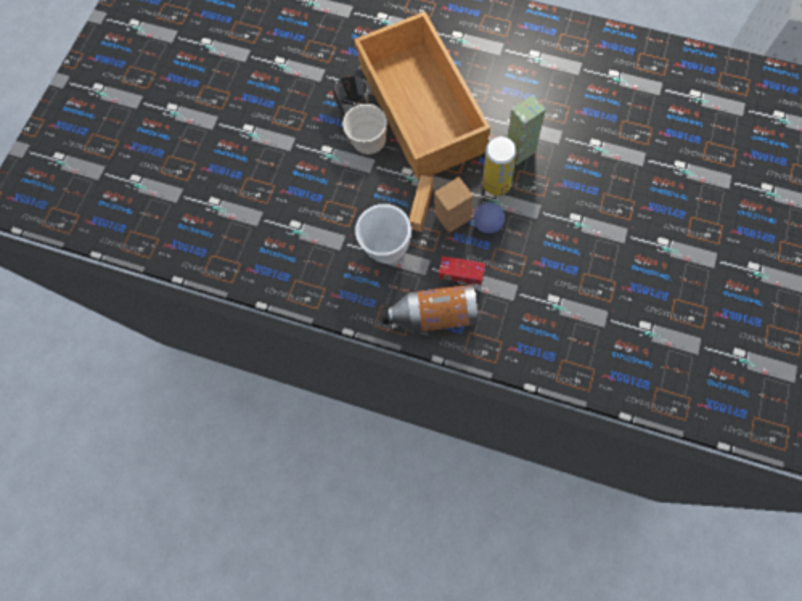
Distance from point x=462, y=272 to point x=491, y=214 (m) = 0.115
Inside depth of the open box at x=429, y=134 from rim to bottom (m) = 0.080
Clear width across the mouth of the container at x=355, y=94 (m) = 0.064
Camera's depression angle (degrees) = 73
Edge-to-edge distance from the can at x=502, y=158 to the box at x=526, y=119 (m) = 0.030
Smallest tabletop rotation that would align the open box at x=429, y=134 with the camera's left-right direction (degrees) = 66
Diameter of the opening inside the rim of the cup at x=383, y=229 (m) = 0.087
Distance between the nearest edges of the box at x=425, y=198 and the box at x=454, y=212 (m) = 0.018
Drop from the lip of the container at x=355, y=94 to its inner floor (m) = 0.054
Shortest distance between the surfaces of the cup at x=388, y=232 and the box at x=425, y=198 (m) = 0.015
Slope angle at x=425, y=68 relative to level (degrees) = 0
